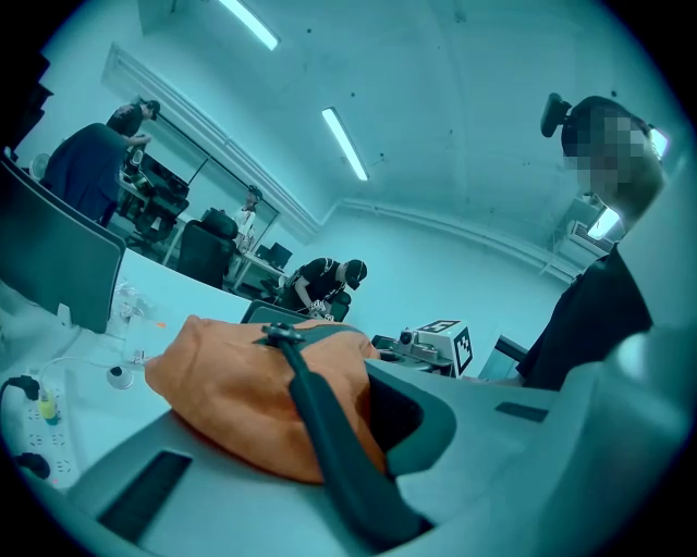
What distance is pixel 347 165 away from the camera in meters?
2.59

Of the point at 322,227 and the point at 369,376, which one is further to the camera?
the point at 322,227

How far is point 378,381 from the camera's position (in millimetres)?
78

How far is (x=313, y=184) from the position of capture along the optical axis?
297.0cm

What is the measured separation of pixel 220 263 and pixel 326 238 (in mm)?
2341

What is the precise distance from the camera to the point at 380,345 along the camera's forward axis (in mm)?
1453

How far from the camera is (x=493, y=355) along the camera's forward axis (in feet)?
5.14

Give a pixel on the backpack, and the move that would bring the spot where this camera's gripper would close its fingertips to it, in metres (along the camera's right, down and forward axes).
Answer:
[235,386], offset (-0.057, -0.006, -0.054)

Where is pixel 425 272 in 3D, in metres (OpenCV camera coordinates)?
(1.135, -0.091, 2.295)

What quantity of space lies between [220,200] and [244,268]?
136.0cm

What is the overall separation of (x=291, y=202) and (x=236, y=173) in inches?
45.93

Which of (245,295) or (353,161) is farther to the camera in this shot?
(245,295)

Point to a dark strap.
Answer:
(326, 430)

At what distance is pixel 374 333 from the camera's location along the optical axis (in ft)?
7.47

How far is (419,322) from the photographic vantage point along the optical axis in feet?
6.83

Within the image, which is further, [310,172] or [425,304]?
[310,172]

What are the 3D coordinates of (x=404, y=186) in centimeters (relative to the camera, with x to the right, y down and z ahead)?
(96.9, -159.1, 253.8)

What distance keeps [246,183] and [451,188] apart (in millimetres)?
3523

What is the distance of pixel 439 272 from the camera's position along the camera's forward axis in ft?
7.25
